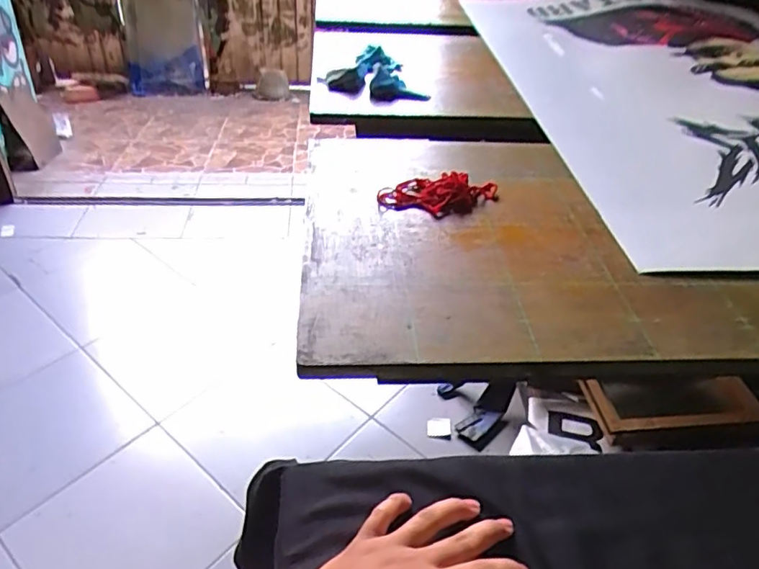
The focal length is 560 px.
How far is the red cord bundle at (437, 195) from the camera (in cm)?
62.5
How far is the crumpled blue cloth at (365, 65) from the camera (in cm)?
90.9
